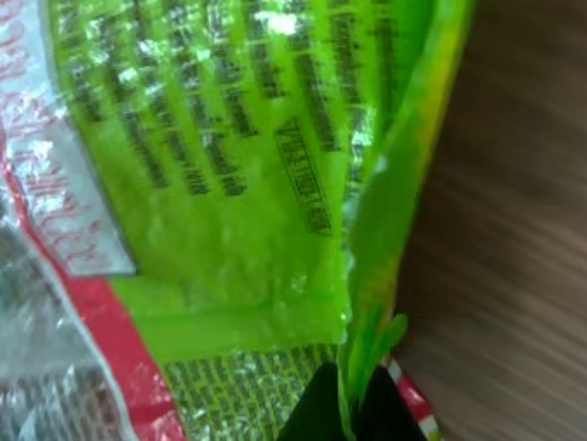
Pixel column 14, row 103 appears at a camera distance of 11.9 cm.
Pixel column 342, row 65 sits 8.8 cm from the camera.
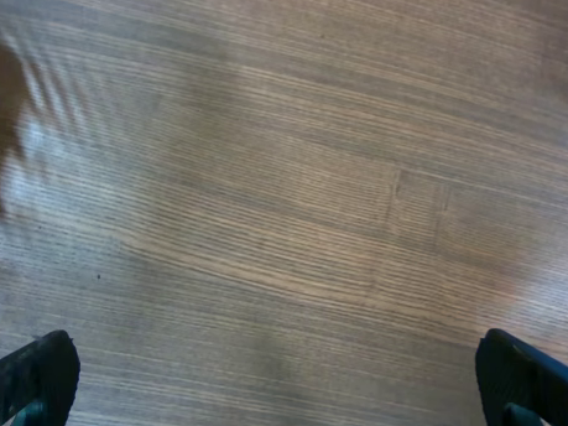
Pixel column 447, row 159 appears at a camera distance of 27.8 cm.
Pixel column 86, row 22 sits 25.1 cm from the camera.
